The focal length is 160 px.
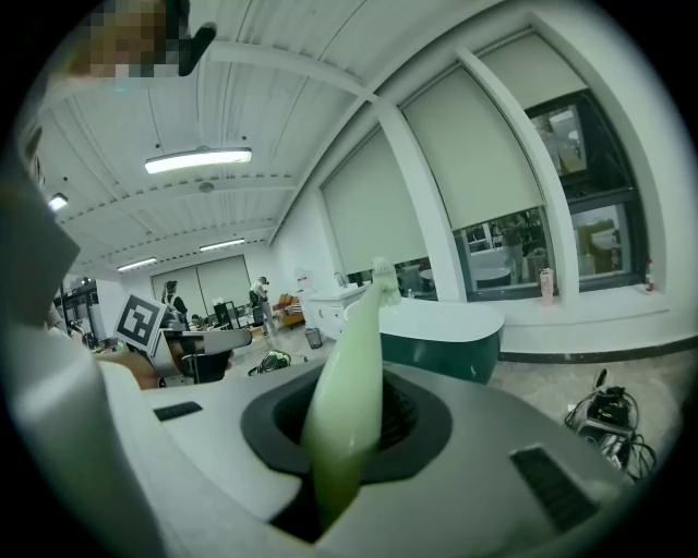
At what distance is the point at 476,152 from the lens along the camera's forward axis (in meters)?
0.907

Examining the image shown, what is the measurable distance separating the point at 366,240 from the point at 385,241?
0.313 metres

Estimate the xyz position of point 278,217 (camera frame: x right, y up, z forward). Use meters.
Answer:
(-1.837, 1.485, 3.868)

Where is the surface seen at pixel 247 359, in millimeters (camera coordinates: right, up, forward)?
(-1788, -1449, 2380)

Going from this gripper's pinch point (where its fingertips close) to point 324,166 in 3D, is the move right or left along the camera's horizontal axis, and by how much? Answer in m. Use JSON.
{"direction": "left", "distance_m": 0.379}

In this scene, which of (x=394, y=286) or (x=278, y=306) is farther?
(x=278, y=306)

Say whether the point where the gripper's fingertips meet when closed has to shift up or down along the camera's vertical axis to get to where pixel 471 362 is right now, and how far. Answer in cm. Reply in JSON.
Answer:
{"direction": "down", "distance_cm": 43.7}

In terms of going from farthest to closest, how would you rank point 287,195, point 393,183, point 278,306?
point 278,306 → point 287,195 → point 393,183

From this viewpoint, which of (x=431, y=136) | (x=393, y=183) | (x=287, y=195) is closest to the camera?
(x=431, y=136)

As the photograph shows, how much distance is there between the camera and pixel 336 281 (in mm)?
2328

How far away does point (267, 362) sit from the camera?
167.2 centimetres

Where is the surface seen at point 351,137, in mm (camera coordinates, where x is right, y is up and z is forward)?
(14, 1652, 1628)

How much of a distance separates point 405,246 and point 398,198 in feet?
1.671

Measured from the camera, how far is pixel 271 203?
3240 millimetres

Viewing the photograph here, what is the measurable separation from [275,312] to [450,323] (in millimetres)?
4829

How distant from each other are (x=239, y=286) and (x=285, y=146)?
16.053 ft

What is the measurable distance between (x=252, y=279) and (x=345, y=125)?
5.273 meters

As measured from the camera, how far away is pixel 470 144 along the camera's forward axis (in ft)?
2.997

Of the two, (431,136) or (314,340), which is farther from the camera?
(314,340)

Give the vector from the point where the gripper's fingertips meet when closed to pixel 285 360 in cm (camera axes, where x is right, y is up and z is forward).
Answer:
(-77.3, -96.1, 165.0)

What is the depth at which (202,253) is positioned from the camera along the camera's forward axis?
4.389m

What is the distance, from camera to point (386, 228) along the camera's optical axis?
1807 mm

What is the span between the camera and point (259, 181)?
2217 millimetres

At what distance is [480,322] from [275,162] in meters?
3.096

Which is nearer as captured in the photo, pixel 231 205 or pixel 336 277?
pixel 336 277

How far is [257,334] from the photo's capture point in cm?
262.8

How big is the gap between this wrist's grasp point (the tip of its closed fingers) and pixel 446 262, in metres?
1.398
